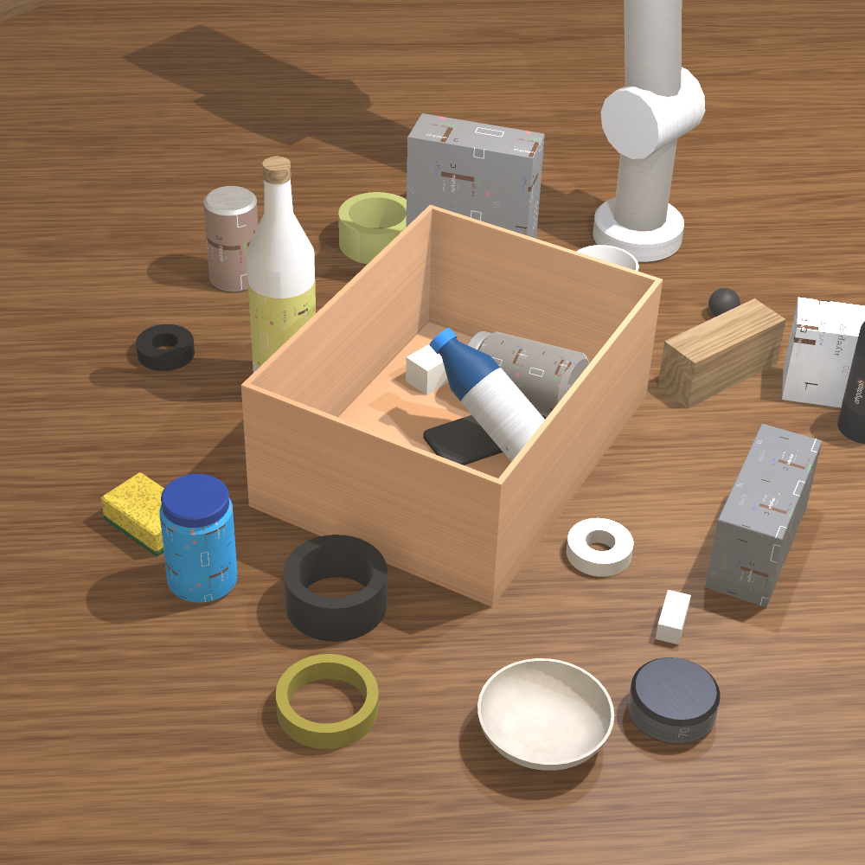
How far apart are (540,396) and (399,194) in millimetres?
552

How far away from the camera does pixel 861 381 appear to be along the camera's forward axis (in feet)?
6.029

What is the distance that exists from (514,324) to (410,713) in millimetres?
585

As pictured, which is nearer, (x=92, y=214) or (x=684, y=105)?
(x=684, y=105)

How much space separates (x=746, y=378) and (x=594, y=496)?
29.3 centimetres

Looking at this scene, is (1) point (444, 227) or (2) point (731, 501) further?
(1) point (444, 227)

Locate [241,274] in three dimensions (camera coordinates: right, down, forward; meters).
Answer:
(-0.242, -0.200, 2.063)

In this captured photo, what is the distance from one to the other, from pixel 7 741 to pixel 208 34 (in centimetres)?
144.3

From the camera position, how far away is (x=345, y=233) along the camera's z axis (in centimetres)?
212.8

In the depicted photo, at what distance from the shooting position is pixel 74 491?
1.788m

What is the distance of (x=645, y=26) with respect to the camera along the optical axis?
197.6 cm

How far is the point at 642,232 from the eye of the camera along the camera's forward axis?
2149 millimetres

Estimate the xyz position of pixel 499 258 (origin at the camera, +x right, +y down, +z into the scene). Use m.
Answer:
(0.079, -0.206, 1.923)

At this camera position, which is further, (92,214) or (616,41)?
(616,41)

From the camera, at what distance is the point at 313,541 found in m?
1.670

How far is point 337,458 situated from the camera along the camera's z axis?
5.438 feet

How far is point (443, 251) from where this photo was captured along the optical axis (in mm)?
1960
